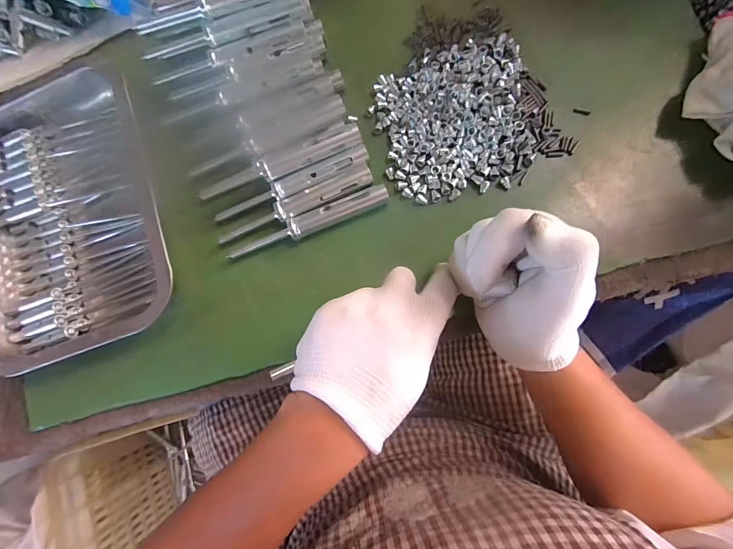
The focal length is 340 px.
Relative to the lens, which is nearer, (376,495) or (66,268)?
(376,495)

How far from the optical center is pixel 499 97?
289mm

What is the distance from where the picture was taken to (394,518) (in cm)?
24.6

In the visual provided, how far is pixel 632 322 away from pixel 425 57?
45.0cm

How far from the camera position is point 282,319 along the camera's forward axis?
0.966ft

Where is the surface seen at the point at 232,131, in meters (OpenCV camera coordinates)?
(-0.114, -0.122, 0.294)

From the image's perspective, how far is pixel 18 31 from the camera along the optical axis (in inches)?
14.19

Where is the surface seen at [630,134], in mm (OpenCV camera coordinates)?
(215, -114, 281)

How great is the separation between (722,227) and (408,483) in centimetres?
31.6

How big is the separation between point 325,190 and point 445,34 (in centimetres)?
17.4

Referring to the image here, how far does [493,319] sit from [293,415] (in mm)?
145

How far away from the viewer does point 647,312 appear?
475 millimetres

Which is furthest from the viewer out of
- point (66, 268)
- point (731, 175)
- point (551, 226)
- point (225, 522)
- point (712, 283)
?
point (712, 283)

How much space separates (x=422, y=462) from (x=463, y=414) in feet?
0.280

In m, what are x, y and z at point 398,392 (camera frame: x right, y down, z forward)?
(0.019, 0.070, 0.204)

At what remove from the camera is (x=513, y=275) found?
8.26 inches

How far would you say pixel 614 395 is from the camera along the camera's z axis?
23.7 cm

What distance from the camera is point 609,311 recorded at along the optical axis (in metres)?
0.493

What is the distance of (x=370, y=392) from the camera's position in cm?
19.9

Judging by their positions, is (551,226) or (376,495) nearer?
(551,226)

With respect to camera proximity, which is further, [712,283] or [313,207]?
[712,283]

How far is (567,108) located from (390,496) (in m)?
0.348

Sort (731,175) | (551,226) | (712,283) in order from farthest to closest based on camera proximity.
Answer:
(712,283) → (731,175) → (551,226)
